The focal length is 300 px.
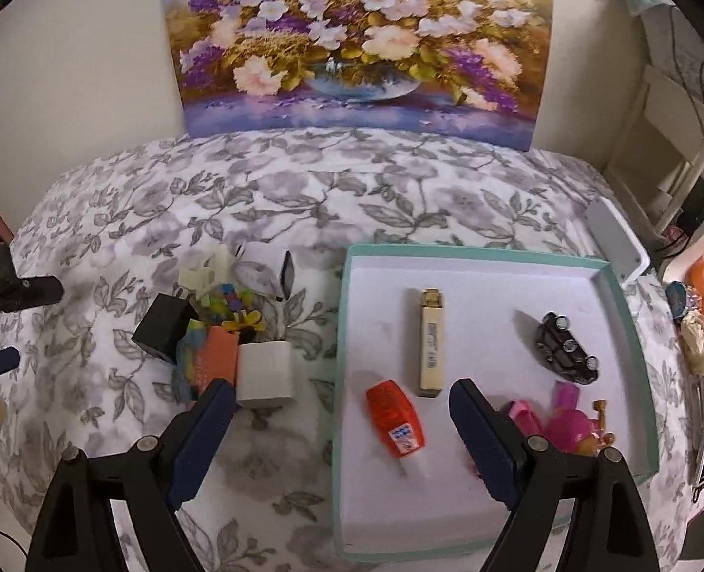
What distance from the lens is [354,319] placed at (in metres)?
0.236

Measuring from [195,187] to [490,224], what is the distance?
371 mm

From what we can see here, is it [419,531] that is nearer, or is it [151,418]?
[419,531]

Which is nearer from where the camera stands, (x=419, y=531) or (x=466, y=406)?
(x=466, y=406)

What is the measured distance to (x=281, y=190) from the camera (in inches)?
12.50

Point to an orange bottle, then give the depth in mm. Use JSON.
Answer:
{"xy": [395, 417], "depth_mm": 175}

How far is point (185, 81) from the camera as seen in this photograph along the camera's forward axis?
35.4 centimetres

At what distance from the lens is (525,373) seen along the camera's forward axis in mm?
207

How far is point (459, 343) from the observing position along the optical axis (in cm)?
22.3

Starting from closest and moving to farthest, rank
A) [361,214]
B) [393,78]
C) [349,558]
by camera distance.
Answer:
[349,558] < [361,214] < [393,78]

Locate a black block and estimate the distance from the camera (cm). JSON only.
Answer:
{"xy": [163, 327], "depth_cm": 20.5}

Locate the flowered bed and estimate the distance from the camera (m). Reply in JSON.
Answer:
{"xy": [293, 195], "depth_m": 0.317}

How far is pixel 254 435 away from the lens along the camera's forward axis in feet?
0.612

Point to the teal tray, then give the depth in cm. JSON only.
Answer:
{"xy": [341, 336], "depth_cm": 20.2}

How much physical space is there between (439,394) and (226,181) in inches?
13.49

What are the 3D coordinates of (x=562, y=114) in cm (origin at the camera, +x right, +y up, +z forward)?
(39.4, 32.5, 38.5)

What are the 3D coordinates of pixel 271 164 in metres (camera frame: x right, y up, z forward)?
(-0.104, 0.160, 0.361)

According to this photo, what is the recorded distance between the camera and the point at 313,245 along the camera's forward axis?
0.920 feet

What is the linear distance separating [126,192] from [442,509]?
1.833 feet

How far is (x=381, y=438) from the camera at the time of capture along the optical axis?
0.583 feet

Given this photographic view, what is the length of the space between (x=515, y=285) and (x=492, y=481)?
0.742ft
